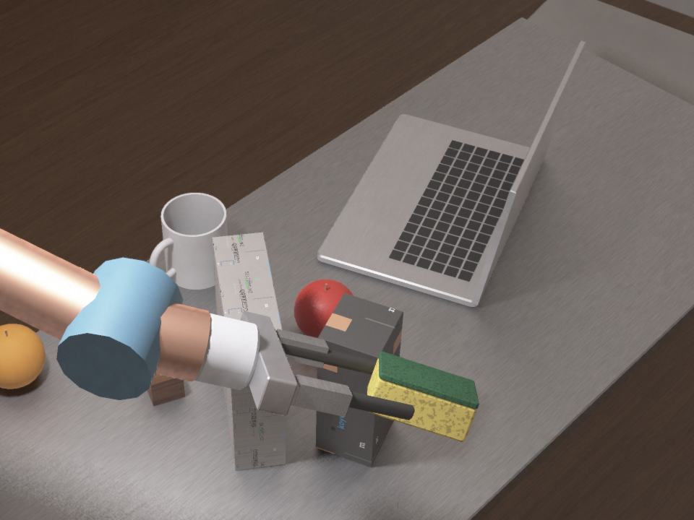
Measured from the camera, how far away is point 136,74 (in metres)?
3.264

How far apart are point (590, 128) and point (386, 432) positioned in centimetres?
66.1

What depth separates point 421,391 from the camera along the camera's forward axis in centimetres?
117.0

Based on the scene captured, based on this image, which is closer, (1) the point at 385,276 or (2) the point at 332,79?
(1) the point at 385,276

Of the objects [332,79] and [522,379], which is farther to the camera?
[332,79]

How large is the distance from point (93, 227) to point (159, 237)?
151 millimetres

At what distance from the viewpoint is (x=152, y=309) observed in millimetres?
1098

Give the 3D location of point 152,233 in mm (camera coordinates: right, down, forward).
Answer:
(-427, -58, 2854)

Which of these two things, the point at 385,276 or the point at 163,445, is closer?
the point at 163,445

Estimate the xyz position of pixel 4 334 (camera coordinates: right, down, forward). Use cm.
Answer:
(-39.7, 8.6, 150.7)

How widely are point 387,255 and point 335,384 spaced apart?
58.8 centimetres

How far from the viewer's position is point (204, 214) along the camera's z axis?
5.505 feet

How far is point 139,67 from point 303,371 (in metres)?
1.880

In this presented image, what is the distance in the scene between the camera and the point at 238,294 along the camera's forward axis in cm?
136.8

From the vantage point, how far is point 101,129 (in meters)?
3.104

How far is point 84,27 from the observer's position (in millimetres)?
3400

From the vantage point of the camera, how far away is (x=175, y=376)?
3.680ft

